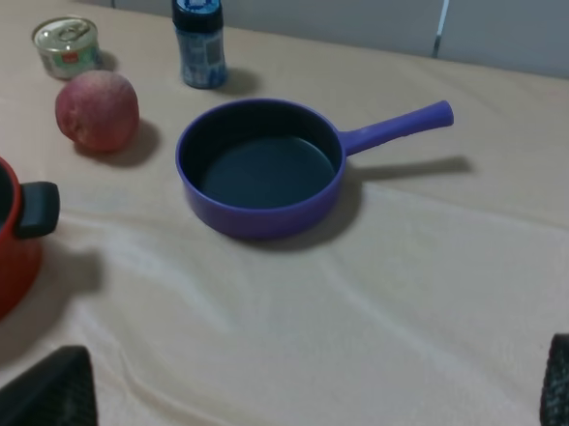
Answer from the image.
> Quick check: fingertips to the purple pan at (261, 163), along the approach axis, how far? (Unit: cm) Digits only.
41.4
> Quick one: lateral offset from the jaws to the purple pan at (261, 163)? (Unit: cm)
left by 3.5
